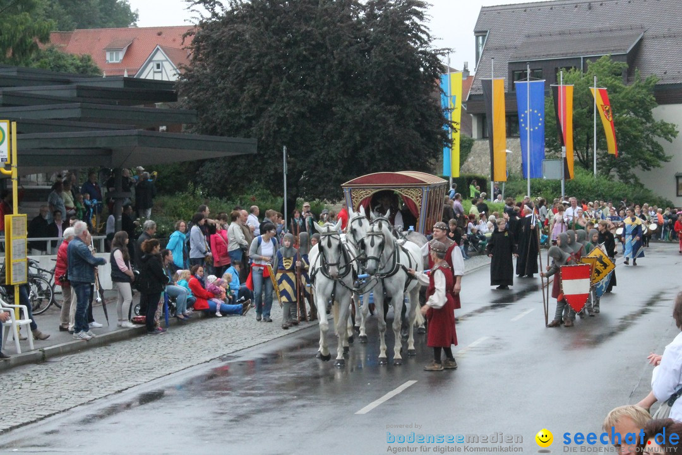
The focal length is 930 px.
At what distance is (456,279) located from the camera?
41.8 feet

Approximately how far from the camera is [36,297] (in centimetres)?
1784

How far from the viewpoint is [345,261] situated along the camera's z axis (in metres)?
13.3

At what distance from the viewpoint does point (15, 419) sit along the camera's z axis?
1020cm

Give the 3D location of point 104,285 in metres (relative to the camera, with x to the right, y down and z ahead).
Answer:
(-5.29, 1.31, 20.83)

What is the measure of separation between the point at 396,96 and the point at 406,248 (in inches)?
856

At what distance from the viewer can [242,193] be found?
3706cm

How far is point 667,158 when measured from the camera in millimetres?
60969

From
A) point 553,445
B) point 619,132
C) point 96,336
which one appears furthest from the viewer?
point 619,132

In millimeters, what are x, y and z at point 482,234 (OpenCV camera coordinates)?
(4771, 224, 31453)

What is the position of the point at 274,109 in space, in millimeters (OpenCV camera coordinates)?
(-2444, -4343, 34125)

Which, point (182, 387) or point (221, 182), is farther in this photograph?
point (221, 182)

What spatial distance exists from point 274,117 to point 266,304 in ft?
57.1

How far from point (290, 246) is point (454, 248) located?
14.9 feet

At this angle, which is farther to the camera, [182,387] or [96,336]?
[96,336]

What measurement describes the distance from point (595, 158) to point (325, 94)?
85.2 feet

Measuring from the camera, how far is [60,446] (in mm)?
8930

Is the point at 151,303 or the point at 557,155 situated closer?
the point at 151,303

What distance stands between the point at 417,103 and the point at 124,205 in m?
15.3

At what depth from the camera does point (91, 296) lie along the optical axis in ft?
51.8

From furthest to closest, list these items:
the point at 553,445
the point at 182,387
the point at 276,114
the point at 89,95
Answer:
the point at 276,114 → the point at 89,95 → the point at 182,387 → the point at 553,445

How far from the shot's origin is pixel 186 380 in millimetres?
12203

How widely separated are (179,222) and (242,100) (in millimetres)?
15738
